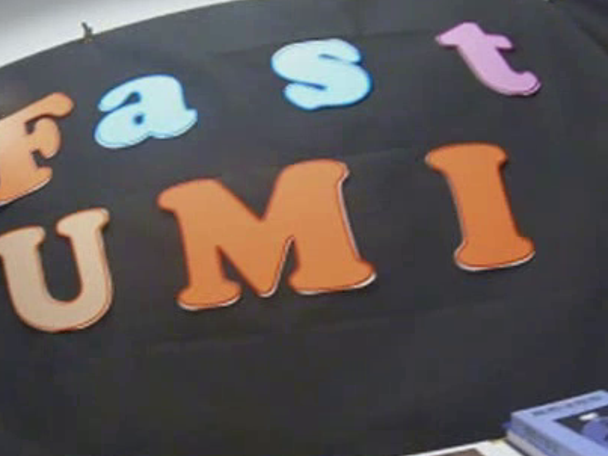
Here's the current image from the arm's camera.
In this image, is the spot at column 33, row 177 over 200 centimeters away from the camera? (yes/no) No.
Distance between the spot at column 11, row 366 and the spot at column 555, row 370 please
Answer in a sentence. From the spot at column 11, row 366 to the spot at column 555, row 370 it is 103.1 centimeters.
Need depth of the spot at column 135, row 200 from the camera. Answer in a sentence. The depth of the spot at column 135, row 200 is 85.6 centimeters.
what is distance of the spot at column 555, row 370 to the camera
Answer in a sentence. The spot at column 555, row 370 is at a depth of 74.7 centimeters.
